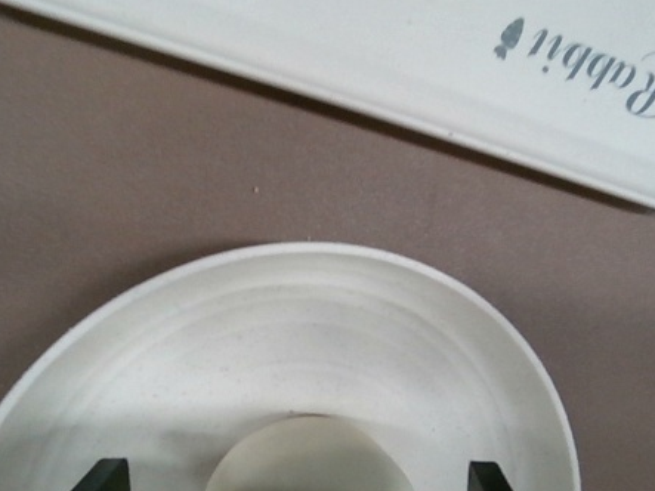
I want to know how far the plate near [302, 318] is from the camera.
The picture puts the plate near [302, 318] at a depth of 18 centimetres.
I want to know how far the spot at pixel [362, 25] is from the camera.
The picture puts the spot at pixel [362, 25] at a depth of 19 centimetres.
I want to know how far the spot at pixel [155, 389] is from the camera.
The picture puts the spot at pixel [155, 389] at a depth of 17 centimetres.
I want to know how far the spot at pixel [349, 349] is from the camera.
The picture puts the spot at pixel [349, 349] at a depth of 19 centimetres.
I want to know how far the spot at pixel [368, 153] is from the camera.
The picture puts the spot at pixel [368, 153] at a depth of 19 centimetres.
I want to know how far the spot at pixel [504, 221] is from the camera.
The picture puts the spot at pixel [504, 221] at a depth of 21 centimetres.
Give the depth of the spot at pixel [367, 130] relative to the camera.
Along the camera's viewing axis, the spot at pixel [367, 130] is 19 centimetres out.
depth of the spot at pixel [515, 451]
The camera is separated from the spot at pixel [515, 451] by 19 centimetres.
